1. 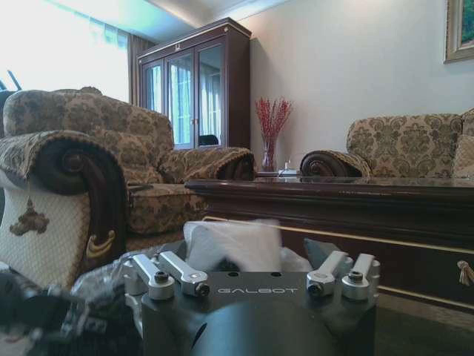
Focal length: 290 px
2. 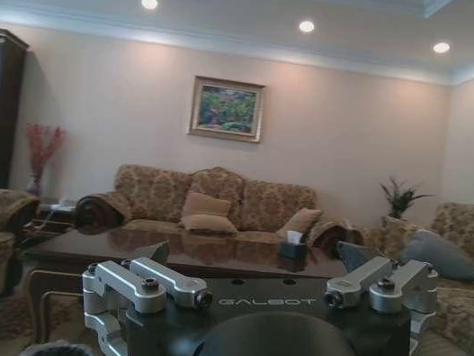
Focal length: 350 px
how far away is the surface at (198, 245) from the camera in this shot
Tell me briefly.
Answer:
The camera is 2.20 metres from the surface at (198, 245).
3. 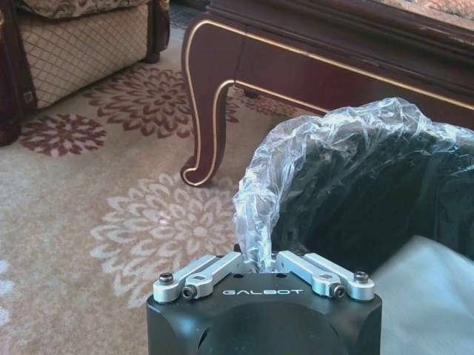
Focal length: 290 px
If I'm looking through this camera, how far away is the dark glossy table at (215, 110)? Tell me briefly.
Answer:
Its depth is about 0.66 metres.
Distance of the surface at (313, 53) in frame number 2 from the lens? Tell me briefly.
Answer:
3.96 metres, roughly.
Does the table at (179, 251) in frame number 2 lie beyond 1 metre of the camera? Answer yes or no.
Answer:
Yes.
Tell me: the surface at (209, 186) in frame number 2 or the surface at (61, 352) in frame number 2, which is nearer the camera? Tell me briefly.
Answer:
The surface at (61, 352) in frame number 2, I think.
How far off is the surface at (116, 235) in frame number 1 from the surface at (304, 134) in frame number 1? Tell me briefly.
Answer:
Close to 2.26 metres.
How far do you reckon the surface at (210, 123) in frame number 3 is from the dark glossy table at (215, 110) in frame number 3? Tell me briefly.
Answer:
Approximately 0.03 metres.
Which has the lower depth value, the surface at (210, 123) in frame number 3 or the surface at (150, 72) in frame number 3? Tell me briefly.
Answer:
Going with the surface at (210, 123) in frame number 3.
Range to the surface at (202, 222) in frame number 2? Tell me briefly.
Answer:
Its depth is about 2.98 metres.
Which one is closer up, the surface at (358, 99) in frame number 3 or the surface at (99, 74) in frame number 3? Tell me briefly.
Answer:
Looks like the surface at (358, 99) in frame number 3.
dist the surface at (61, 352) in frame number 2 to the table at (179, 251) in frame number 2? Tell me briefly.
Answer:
Around 0.80 metres, point to point.
